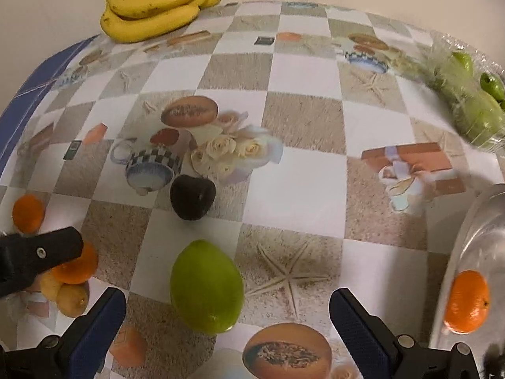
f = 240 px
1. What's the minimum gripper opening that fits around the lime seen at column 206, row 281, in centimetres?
Best guess: 3.8 centimetres.
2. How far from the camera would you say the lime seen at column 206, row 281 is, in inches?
About 4.5 inches.
